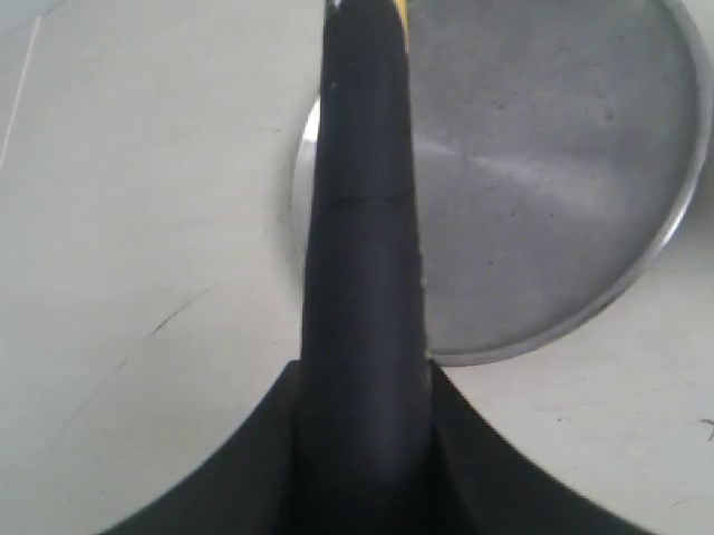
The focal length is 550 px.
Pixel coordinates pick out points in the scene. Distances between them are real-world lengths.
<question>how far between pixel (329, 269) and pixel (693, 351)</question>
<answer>roughly 163 mm</answer>
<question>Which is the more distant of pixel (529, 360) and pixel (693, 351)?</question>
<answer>It would be pixel (529, 360).</answer>
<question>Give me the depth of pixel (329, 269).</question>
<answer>The depth is 87 mm.</answer>
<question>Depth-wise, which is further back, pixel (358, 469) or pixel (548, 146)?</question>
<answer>Pixel (548, 146) is the farther one.</answer>
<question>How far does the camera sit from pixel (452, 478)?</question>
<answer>Around 73 mm.</answer>
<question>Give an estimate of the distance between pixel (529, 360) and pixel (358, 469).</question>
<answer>Looks like 165 mm.</answer>
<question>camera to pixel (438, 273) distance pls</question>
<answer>Around 255 mm.</answer>
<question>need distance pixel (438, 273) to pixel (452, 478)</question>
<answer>About 185 mm apart.</answer>
